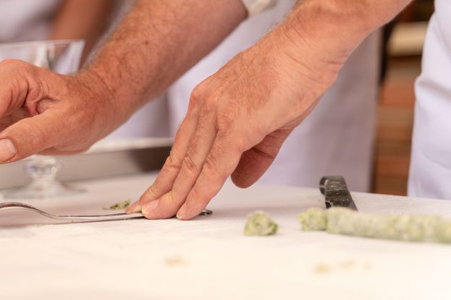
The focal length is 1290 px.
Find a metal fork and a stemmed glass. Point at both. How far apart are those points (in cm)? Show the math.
Metal fork: at (47, 214), depth ≈ 91.5 cm
Stemmed glass: at (58, 65), depth ≈ 116.3 cm
Offset in the image plane ≈ 11.1 cm
Depth offset = 116.3 - 91.5 = 24.8 cm
Total distance = sqrt(offset in the image plane^2 + depth offset^2) = sqrt(11.1^2 + 24.8^2) = 27.2 cm
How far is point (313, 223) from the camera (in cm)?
85.2
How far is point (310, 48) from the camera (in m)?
0.924
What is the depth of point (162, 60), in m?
1.115
